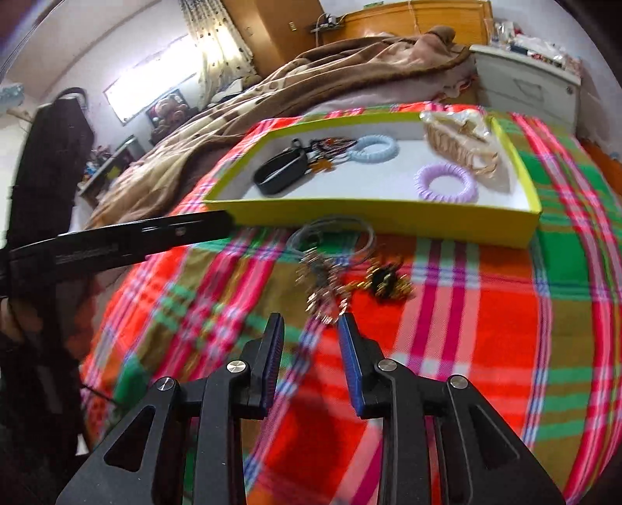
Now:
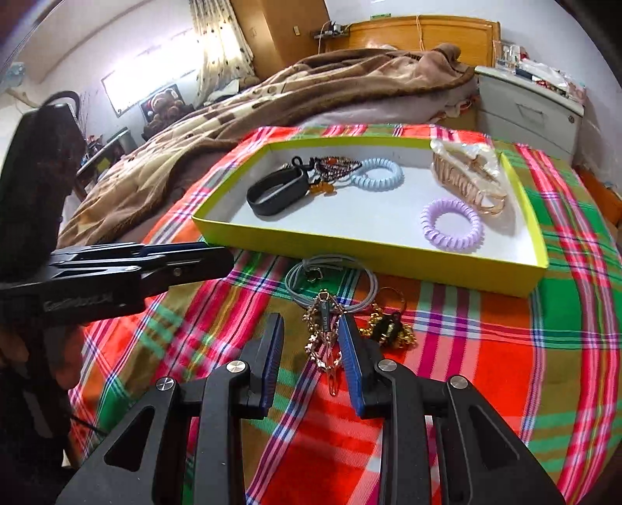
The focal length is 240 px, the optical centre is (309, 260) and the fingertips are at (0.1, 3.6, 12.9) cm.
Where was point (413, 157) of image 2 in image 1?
[407, 131]
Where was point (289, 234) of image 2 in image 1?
[291, 202]
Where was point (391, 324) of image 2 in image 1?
[389, 274]
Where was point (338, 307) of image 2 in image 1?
[338, 267]
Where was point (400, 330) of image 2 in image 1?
[397, 280]
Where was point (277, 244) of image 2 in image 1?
[281, 214]
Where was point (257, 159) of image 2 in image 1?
[261, 146]
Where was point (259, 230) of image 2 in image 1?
[263, 202]
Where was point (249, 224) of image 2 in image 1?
[255, 199]
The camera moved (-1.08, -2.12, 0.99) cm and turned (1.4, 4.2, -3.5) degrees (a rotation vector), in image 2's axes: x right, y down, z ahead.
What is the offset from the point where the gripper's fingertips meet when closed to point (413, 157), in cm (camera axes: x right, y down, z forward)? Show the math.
Same point in image 1: (407, 131)
Lens distortion: too large to triangulate
Estimated depth ≈ 21.7 cm
Right of the camera ≈ 10.9 cm
Down from the camera ≈ -10.8 cm
Offset = (right, down, depth) − fingertips = (10.9, -10.8, 21.7) − (0.1, 3.6, 12.9) = (10.8, -14.4, 8.8) cm
Would the fingertips close on that exact spot? no
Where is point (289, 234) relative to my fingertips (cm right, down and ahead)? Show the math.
Same point in image 1: (291, 202)
Lens distortion: small
Without the rotation = (291, 202) rotated by (-1.4, -4.2, 3.5) degrees = (277, 206)
Shift in y = 206 − 234 = -28 px
Pixels from centre = 206 − 260 = -54 px
Depth = (focal length × move down − pixels from centre × move ahead) / shift = (240 × (-2.12) − (-54) × 0.99) / (-28) = (-508.8 − (-53.46)) / (-28) = -455.34 / (-28) = 16.3 cm
Right of the camera = (x − centre x) × depth / focal length = (289 − 309) × 16.3 / 240 = -1.4 cm
Down from the camera = (y − centre y) × depth / focal length = (234 − 260) × 16.3 / 240 = -1.8 cm
Offset = (right, down, depth) − fingertips = (-1.4, -1.8, 16.3) − (0.1, 3.6, 12.9) = (-1.5, -5.4, 3.4) cm
Would the fingertips close on that exact spot? no
